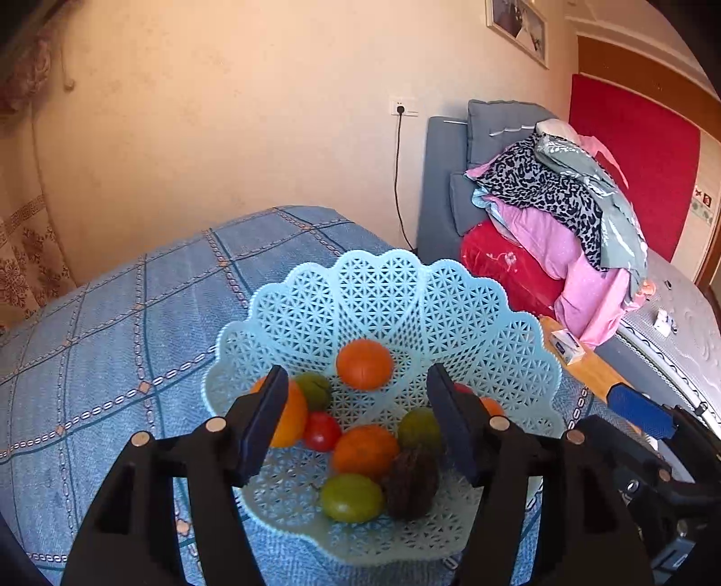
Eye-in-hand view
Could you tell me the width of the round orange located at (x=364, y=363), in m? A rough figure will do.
0.03

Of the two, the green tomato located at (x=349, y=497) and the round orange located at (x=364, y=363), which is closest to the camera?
green tomato

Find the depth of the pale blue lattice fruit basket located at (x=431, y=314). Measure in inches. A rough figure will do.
9

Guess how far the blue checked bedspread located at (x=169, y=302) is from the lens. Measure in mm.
264

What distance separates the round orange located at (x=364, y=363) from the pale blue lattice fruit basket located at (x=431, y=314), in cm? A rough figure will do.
10

